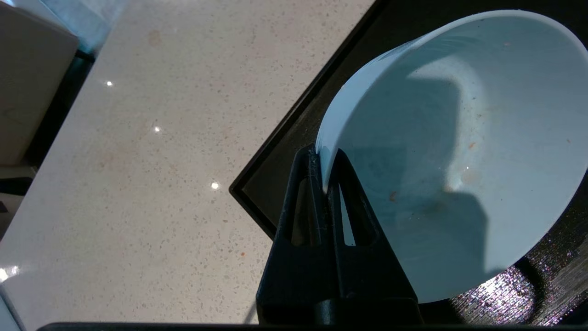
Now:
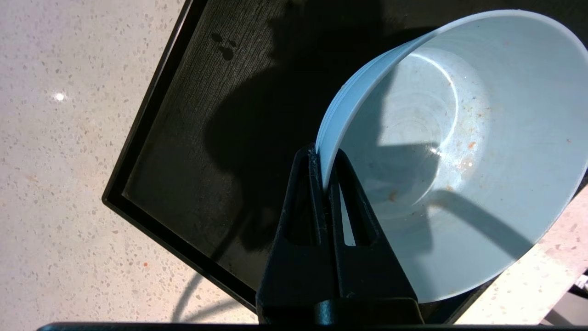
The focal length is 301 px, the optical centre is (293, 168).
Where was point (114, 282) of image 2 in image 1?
[211, 265]
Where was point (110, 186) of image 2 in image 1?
[236, 181]
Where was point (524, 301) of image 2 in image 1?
out of view
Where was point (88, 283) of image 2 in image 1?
[189, 261]
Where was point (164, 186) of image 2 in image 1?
[278, 188]
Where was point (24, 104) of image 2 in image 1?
[187, 112]
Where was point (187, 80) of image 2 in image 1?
[318, 108]
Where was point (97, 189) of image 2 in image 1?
[221, 183]
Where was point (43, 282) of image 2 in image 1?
[153, 254]
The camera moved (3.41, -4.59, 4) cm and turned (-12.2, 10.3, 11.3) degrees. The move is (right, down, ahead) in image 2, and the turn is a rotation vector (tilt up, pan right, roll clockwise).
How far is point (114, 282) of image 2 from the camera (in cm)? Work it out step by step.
Same point in image 1: (211, 265)
Lens distortion: small
Corrected for the turn = (211, 265) rotated by (12.2, -10.3, -11.3) degrees = (171, 221)
Disparity in y = 221 - 282 = -61 px
Pixels from centre = 221 - 168 = 53 px
Depth = (focal length * move down - pixels from centre * move ahead) / disparity = (301 * (-4.59) - 53 * 4) / (-61) = (-1381.59 - 212) / (-61) = -1593.59 / (-61) = 26.1 cm
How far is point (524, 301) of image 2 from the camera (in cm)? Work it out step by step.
Same point in image 1: out of view, so can't triangulate
Estimated depth ~ 19.0 cm
